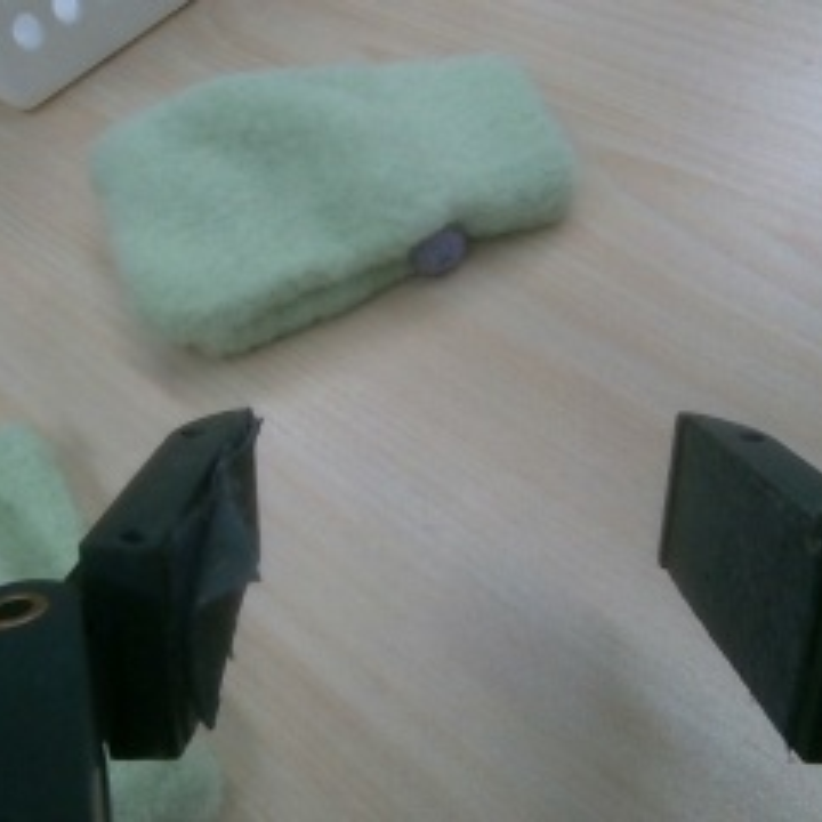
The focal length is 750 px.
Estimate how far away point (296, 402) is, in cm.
16.5
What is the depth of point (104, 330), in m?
0.183
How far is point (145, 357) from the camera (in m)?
0.177
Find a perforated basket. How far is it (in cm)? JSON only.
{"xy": [18, 46], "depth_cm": 21.9}
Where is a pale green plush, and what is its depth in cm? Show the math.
Location: (275, 179)
Endpoints: (119, 261), (533, 88)
Size in pixels = √((533 - 119)² + (261 - 88)²) = 449 px
Actual size ≈ 11.4 cm
Distance from the camera = focal length · actual size / size in pixels = 750 · 11.4 / 449 = 19.0 cm
